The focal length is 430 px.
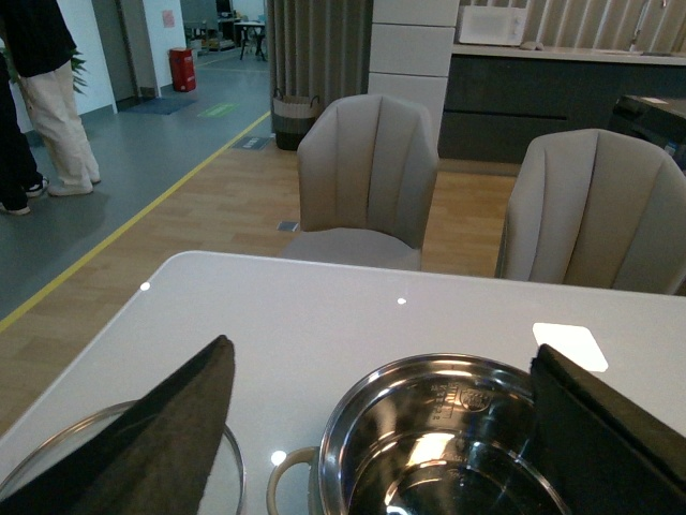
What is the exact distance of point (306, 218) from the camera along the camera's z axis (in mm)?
1551

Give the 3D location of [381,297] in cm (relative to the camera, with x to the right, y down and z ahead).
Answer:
(6.6, 5.7, 72.6)

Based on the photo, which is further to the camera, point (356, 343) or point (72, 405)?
point (356, 343)

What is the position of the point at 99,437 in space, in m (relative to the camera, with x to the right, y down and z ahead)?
(-0.038, 0.027, 0.067)

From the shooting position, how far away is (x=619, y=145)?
1.112 metres

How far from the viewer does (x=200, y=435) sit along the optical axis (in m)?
0.082

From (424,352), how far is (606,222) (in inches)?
32.33

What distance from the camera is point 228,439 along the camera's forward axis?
47.3 centimetres

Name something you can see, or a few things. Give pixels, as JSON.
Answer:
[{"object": "glass lid", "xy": [49, 450]}]

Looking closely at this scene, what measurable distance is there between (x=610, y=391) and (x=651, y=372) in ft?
2.104

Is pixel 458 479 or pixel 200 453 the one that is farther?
pixel 458 479

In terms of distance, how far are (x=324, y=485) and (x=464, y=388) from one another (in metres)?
0.157

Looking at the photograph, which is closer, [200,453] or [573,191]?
[200,453]

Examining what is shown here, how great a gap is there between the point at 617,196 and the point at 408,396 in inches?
40.53

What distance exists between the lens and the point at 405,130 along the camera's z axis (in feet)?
4.637

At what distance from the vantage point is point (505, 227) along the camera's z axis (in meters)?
1.124

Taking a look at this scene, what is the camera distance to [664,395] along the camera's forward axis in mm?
553

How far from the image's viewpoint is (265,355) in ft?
1.974
